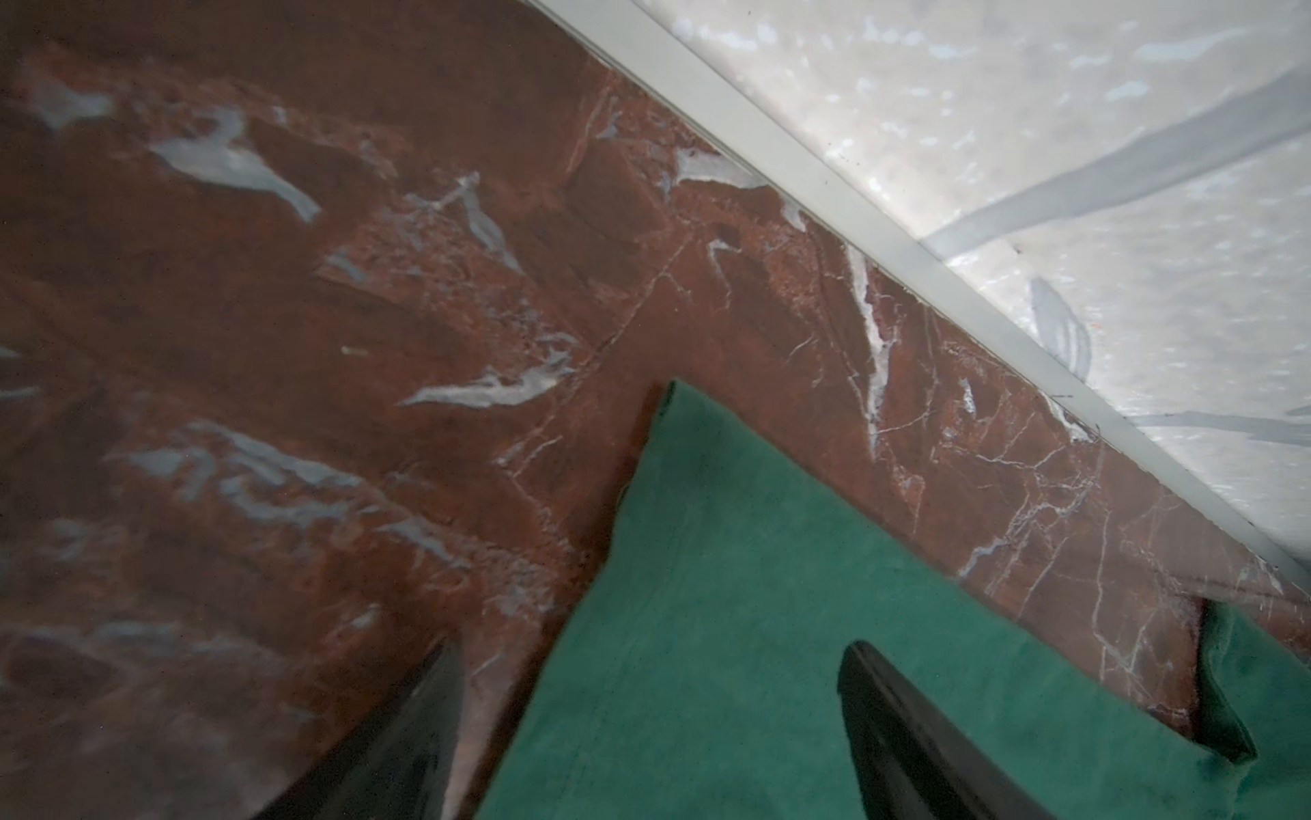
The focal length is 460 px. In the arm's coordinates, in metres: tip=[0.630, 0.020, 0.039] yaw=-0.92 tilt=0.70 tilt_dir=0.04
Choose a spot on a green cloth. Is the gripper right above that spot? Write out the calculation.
Green cloth: pixel (685, 715)
Going straight down, the gripper lands at: (610, 636)
Error right in the image ≈ 0.022 m
Error up in the image ≈ -0.023 m
Image right, in the arm's axes = (cos(yaw), sin(yaw)) = (cos(-0.92), sin(-0.92)) = (0.606, -0.796)
Image up, in the arm's axes = (-sin(yaw), cos(yaw)) = (0.796, 0.606)
Move = error right × image right + error up × image up = 0.022 × (0.606, -0.796) + (-0.023) × (0.796, 0.606) = (-0.005, -0.031) m
Target = tip + move = (0.630, 0.020) + (-0.005, -0.031) = (0.625, -0.011) m
Distance to move = √((-0.005)² + (-0.031)²) = 0.031 m
Lined up (within 0.02 m)? 0.031 ≥ 0.02, so no
